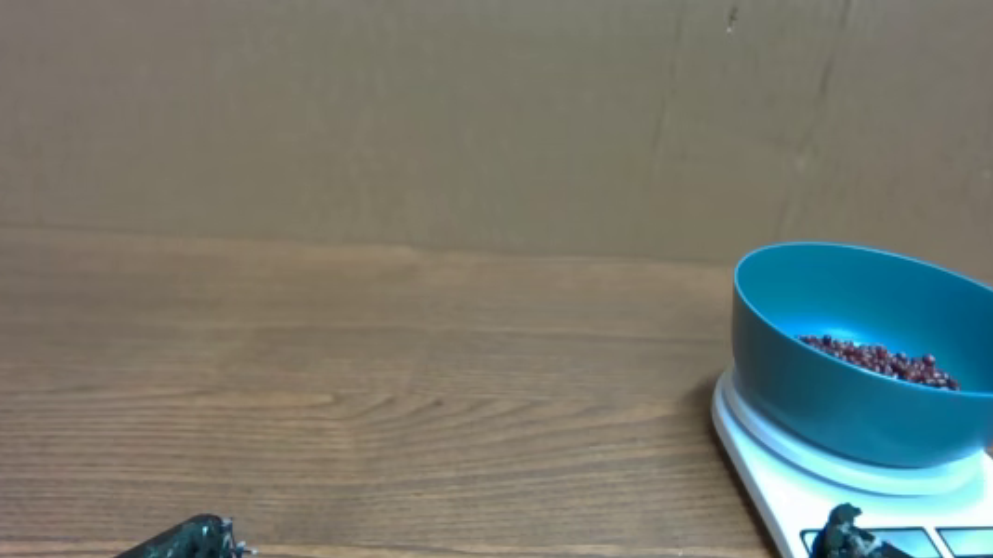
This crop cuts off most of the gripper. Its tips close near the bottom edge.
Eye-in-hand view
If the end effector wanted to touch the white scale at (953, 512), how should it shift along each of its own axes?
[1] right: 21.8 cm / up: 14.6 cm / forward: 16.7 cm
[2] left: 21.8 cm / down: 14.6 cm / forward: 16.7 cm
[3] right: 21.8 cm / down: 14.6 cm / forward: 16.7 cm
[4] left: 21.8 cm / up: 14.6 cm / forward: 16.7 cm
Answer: 3
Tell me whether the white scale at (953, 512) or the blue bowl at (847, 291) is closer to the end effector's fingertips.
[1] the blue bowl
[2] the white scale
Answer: 2
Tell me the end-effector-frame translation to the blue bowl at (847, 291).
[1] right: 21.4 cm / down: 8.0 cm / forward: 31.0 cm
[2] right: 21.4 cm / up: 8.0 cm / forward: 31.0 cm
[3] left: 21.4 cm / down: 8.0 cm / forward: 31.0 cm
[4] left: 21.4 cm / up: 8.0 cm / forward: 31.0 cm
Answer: 1
